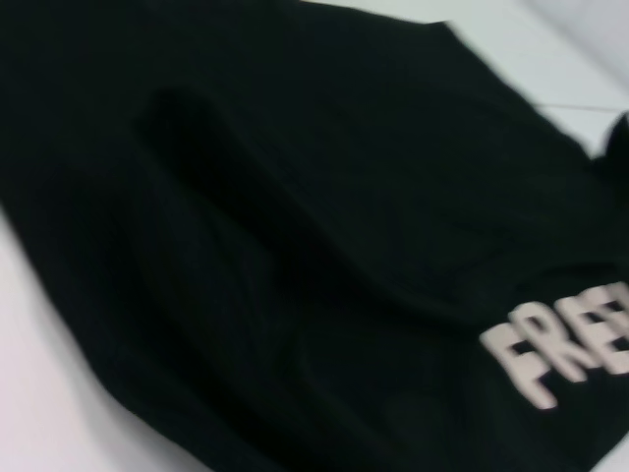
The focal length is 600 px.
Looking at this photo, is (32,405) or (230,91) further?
(230,91)

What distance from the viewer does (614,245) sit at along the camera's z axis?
0.43 meters

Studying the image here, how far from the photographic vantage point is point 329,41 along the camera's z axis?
19.76 inches

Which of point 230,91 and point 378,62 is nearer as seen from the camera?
point 230,91

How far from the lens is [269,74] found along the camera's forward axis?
0.42 meters

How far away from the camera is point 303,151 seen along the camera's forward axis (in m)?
0.37

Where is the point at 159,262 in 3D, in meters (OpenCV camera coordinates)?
(-0.060, 0.009, 0.244)

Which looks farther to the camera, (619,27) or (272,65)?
(619,27)

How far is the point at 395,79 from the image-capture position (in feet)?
1.65

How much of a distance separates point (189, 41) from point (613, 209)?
34.8 cm

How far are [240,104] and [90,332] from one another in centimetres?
20.0

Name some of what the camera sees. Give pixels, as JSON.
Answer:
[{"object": "lettering", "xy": [549, 355]}, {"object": "shirt", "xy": [295, 226]}]

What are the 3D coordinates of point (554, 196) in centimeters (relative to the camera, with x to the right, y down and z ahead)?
(18.9, -3.3, 46.1)

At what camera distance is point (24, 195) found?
10.01 inches

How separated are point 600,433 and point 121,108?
11.46 inches

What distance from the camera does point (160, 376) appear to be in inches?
8.56

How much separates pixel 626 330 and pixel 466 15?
51.5cm

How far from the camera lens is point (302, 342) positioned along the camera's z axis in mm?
252
